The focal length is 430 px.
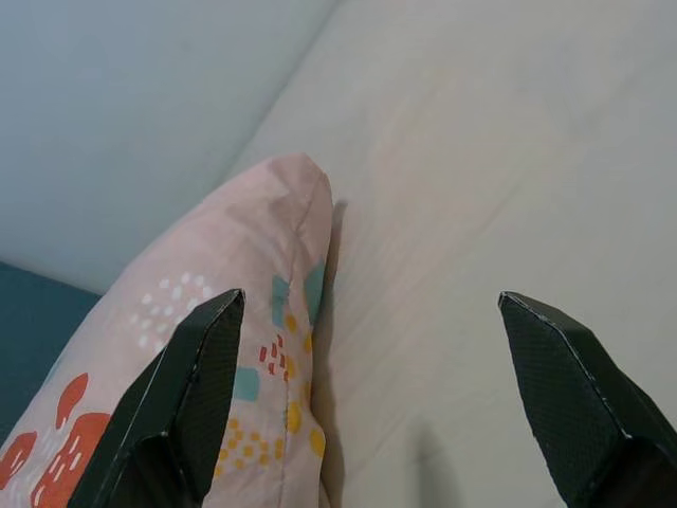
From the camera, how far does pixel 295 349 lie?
10.88 inches

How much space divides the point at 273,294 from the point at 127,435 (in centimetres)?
21.7

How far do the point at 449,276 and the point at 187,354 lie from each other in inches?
7.68

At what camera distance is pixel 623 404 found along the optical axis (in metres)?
0.071

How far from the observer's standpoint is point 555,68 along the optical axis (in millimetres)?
262

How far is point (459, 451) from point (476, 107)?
0.227 metres

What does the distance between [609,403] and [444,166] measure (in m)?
0.248

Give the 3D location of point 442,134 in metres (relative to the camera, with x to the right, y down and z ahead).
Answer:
(0.078, -0.087, 0.324)

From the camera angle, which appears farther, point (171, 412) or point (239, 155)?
point (239, 155)

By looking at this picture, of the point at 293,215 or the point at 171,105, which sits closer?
the point at 293,215

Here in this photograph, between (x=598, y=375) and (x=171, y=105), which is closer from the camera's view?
(x=598, y=375)

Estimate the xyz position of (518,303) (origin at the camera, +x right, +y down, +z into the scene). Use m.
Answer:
(0.044, 0.013, 0.104)

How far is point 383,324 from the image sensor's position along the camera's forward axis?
27.5 centimetres

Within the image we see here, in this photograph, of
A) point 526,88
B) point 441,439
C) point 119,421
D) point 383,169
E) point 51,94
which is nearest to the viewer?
point 119,421

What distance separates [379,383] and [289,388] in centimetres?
5.3

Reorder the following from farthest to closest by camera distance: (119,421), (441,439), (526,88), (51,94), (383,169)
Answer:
(51,94)
(383,169)
(526,88)
(441,439)
(119,421)

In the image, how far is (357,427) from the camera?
0.817 feet

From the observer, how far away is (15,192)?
0.845 m

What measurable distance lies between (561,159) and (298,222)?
0.615 ft

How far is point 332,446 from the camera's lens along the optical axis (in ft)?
0.842

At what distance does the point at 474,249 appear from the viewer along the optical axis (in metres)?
0.246

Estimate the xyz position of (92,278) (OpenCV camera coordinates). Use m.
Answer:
(-0.546, 0.064, 0.944)

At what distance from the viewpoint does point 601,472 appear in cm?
7.2
